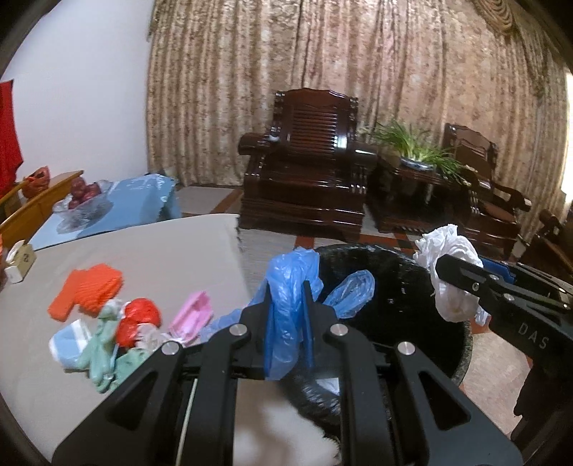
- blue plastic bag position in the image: (290, 287)
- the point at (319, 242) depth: 1.40 m
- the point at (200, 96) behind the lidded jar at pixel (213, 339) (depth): Not in the image
